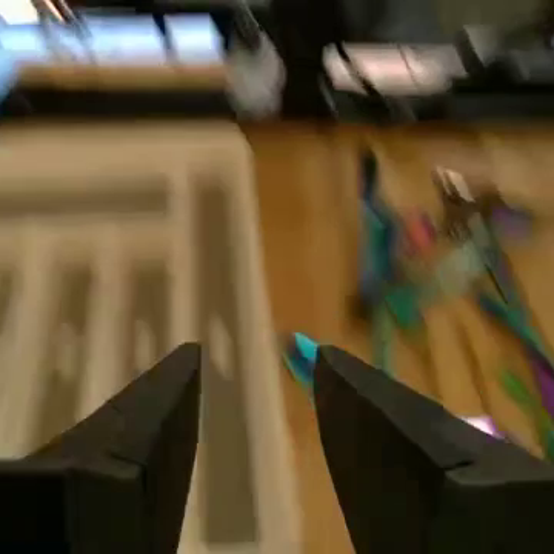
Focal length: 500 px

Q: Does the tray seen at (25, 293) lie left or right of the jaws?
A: left
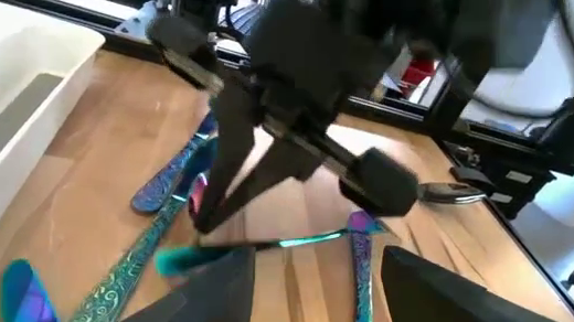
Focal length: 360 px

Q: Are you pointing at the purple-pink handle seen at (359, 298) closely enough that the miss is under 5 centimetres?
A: no
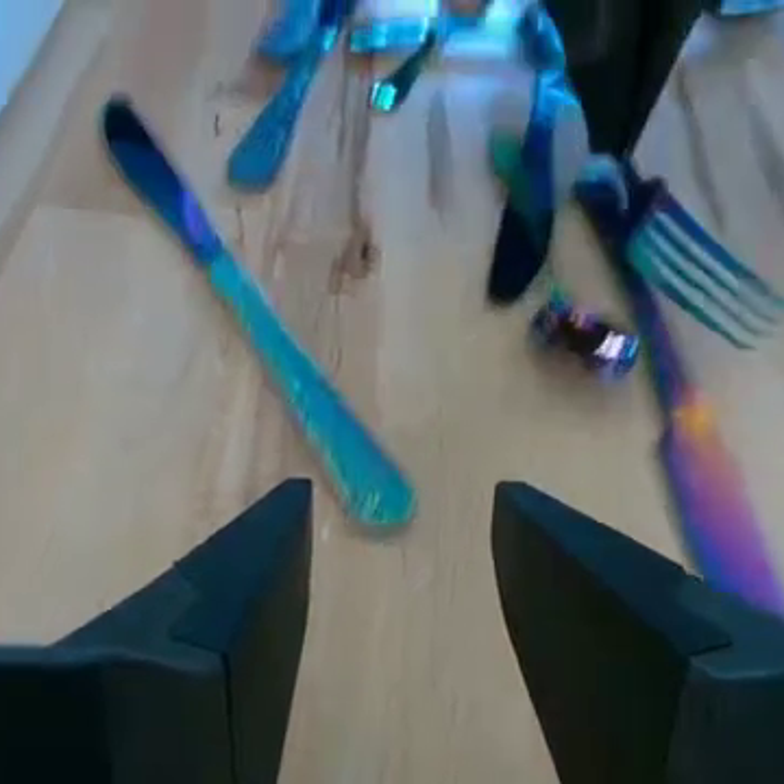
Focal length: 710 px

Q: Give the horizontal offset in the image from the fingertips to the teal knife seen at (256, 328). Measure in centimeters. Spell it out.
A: left: three centimetres
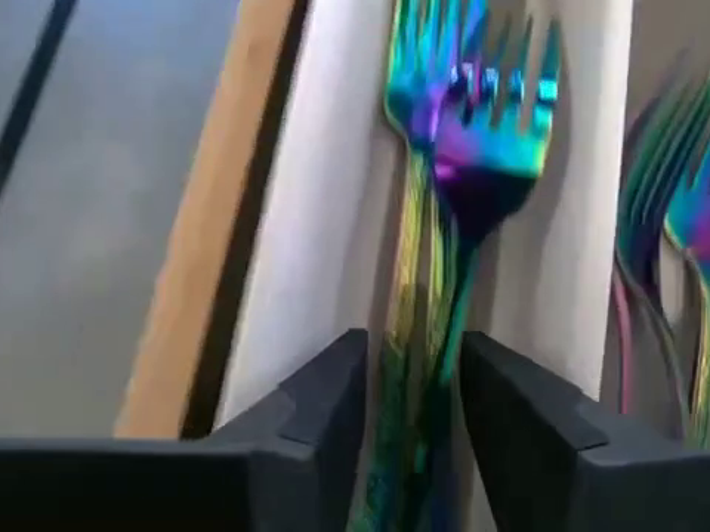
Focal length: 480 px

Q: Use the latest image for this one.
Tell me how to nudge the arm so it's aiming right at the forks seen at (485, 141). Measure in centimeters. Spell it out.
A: right: one centimetre, up: five centimetres
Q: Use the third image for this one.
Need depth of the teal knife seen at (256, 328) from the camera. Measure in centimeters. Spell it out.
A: twenty-three centimetres
